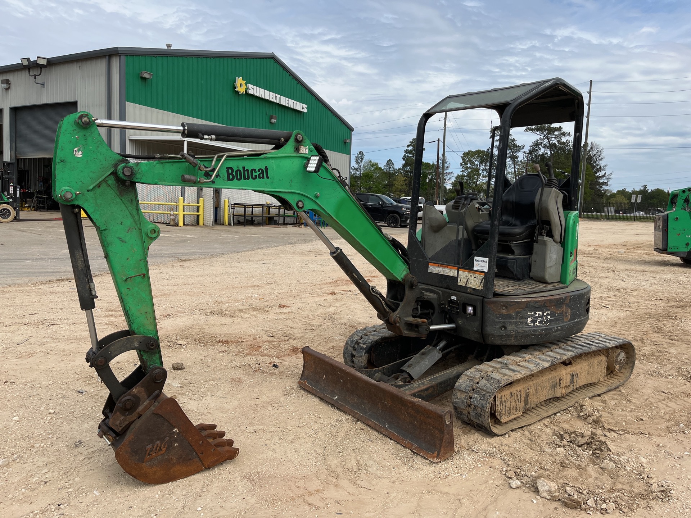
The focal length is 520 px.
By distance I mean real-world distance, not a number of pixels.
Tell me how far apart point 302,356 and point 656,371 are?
4.18 m

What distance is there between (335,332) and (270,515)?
4.23 m

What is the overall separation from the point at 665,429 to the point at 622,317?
450 centimetres

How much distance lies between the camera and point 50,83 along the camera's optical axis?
78.4 ft

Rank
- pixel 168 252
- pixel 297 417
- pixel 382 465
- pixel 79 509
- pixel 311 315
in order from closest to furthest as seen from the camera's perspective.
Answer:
pixel 79 509 < pixel 382 465 < pixel 297 417 < pixel 311 315 < pixel 168 252

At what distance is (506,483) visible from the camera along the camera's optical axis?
3.70 meters

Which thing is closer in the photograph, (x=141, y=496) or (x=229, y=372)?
(x=141, y=496)

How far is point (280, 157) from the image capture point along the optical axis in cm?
387

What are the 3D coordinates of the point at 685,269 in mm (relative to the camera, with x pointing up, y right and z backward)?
(-289, 9552, -14734)

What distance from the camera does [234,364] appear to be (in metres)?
5.89

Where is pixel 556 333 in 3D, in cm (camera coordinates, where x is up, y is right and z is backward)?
(-71, 201, -498)

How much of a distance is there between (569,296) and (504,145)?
1.61 metres

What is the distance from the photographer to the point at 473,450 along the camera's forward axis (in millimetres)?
4152

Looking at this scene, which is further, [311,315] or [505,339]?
[311,315]

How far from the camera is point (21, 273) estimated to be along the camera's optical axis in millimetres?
10492

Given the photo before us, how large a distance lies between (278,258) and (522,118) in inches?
371

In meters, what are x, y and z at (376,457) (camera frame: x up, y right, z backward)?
(-1.51, 0.23, -3.99)

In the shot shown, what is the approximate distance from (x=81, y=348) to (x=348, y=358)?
3.17 metres

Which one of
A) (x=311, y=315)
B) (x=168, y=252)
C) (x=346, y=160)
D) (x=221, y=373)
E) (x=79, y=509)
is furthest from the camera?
(x=346, y=160)

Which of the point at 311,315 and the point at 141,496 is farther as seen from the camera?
the point at 311,315

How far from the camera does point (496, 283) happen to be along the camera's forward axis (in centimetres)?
495

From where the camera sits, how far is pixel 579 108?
5.52 m

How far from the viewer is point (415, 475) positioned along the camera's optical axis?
3744 mm
